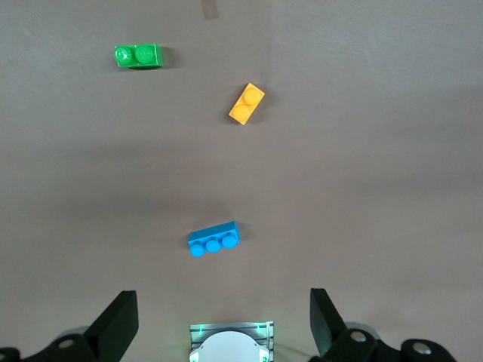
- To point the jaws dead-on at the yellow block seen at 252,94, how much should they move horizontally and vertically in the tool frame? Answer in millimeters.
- right 23 millimeters and up 178 millimeters
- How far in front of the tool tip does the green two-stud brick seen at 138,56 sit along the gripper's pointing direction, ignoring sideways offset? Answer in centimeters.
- about 29.9 centimeters
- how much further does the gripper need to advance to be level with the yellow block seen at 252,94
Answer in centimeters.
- about 31.8 centimeters
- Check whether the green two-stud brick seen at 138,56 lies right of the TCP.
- no
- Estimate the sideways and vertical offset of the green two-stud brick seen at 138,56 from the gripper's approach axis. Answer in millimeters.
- left 150 millimeters and up 232 millimeters
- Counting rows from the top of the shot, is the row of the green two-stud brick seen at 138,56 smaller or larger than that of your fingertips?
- smaller
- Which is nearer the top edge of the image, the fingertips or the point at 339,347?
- the fingertips
